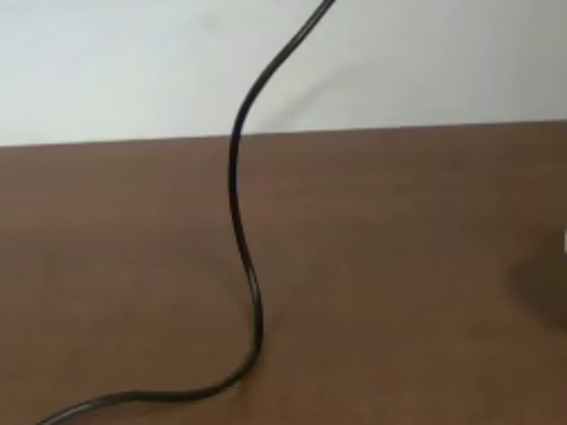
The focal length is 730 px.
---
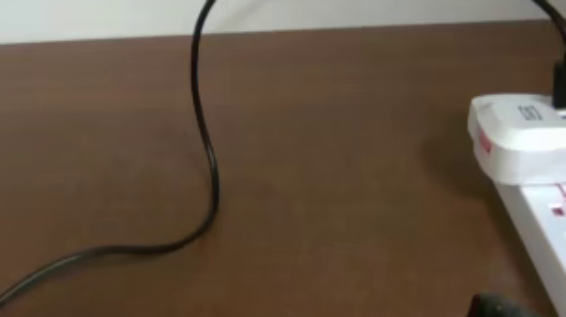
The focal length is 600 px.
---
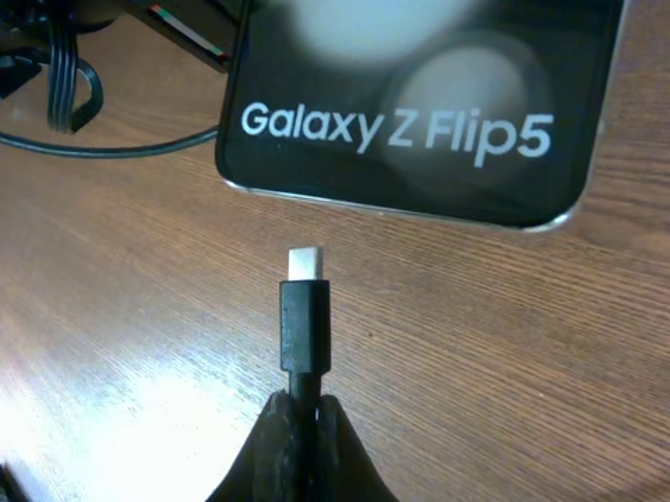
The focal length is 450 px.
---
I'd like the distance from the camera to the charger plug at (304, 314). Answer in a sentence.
From the viewpoint of this photo, the charger plug at (304, 314) is 0.090 meters away.
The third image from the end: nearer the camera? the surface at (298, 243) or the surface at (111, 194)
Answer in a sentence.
Comparing how far the surface at (298, 243) and the surface at (111, 194) are from the camera, the nearer is the surface at (298, 243).
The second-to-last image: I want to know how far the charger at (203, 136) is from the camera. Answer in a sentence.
From where the picture was taken, the charger at (203, 136) is about 0.443 meters away.
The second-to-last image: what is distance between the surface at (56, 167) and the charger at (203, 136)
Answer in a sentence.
The estimated distance from the charger at (203, 136) to the surface at (56, 167) is 0.109 meters.
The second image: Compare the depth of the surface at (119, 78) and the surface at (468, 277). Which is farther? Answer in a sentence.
Of the two, the surface at (119, 78) and the surface at (468, 277), the farther is the surface at (119, 78).
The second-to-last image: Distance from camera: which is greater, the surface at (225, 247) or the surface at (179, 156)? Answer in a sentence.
Comparing the surface at (179, 156) and the surface at (225, 247), the more distant object is the surface at (179, 156).
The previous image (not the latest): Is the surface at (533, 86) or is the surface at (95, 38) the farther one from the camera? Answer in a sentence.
Of the surface at (533, 86) and the surface at (95, 38), the more remote from the camera is the surface at (95, 38).
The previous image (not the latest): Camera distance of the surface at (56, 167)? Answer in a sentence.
Along the camera's viewing axis, the surface at (56, 167) is 0.419 meters out.
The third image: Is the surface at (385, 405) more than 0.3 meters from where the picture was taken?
no
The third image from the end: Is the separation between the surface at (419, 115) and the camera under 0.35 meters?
no
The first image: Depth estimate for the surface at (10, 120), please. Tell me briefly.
The surface at (10, 120) sits 0.628 meters from the camera.
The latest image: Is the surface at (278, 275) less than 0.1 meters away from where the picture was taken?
no
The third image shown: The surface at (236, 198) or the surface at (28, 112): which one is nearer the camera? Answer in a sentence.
Of the surface at (236, 198) and the surface at (28, 112), the one in front from the camera's view is the surface at (236, 198).
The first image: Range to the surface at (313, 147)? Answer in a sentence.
From the lens, the surface at (313, 147) is about 0.596 meters away.
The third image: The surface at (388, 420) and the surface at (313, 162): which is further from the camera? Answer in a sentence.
Comparing the surface at (388, 420) with the surface at (313, 162), the object at greater depth is the surface at (388, 420).
